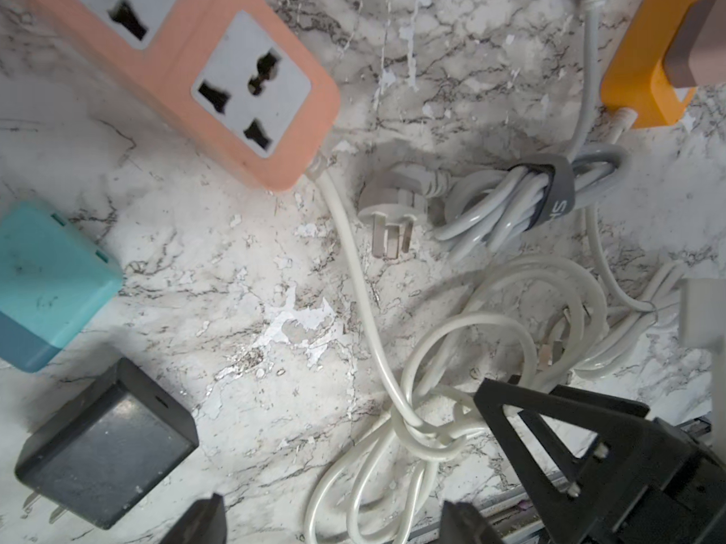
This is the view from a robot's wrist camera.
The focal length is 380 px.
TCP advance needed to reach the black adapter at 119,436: 5.4 cm
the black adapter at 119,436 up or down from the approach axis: Down
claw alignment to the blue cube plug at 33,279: 10.2 cm to the left, 3.6 cm up
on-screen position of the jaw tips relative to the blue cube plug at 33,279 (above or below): Below
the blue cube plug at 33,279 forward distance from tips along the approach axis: 5.8 cm
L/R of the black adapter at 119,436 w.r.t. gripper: Left
